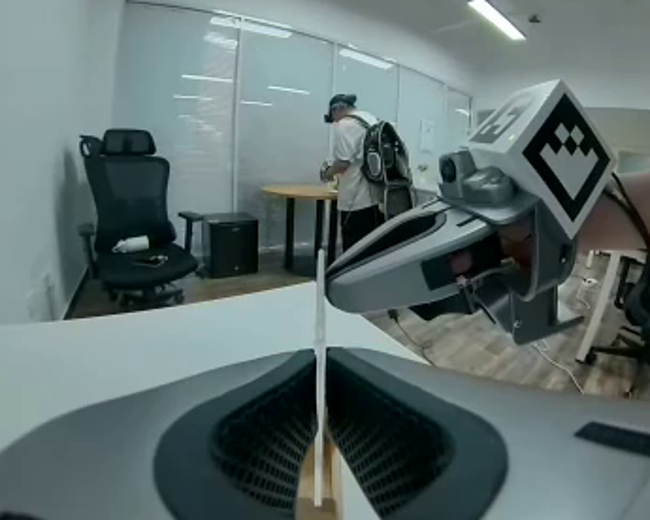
Q1. Next, the distance between pixel (189,208) and pixel (545,23). Report lengths in centimetres. Leave out the unit.
A1. 551

Q2. distance camera pixel (234,117)
Report lengths in centimetres. Leave out the unit.
A2. 227

Q3. Who is nearer to the camera, pixel (545,23) or pixel (520,319)?
A3. pixel (520,319)

Q4. Given 600 centimeters, is pixel (313,57) nearer the camera than that? (Y/N)
A4. Y

Q5. ok so pixel (317,53) and pixel (162,80), which one is further away from the camera in this shot
A5. pixel (317,53)

Q6. What depth would a depth sensor at the camera report for pixel (189,208)? Report lengths in centimetres. Leave out the unit.
A6. 232

